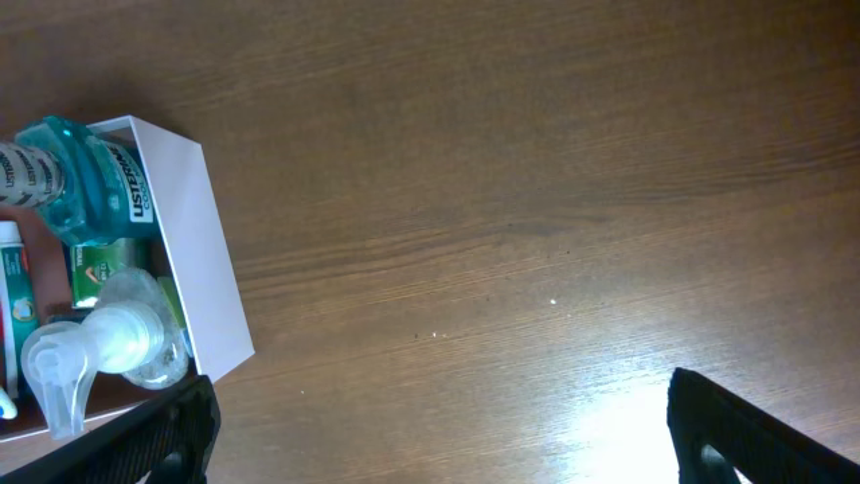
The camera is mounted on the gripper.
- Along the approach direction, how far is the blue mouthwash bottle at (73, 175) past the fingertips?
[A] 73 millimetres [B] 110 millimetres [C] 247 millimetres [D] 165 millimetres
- D
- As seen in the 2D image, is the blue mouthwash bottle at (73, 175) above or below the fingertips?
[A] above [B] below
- A
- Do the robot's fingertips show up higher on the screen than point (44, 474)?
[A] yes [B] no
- A
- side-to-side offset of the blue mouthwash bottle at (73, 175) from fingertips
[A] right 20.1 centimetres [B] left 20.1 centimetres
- B
